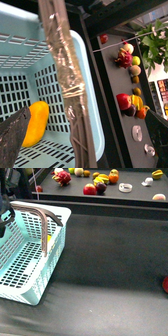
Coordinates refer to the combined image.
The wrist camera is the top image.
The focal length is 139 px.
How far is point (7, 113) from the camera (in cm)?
35.2
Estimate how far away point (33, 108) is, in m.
0.348
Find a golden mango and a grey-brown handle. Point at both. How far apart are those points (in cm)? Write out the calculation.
Golden mango: at (35, 123), depth ≈ 33.8 cm
Grey-brown handle: at (67, 80), depth ≈ 9.1 cm
Difference in the image plane ≈ 13.6 cm
Depth difference = 33.8 - 9.1 = 24.7 cm
Total distance = sqrt(difference in the image plane^2 + depth difference^2) = sqrt(13.6^2 + 24.7^2) = 28.2 cm
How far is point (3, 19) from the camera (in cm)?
18.8
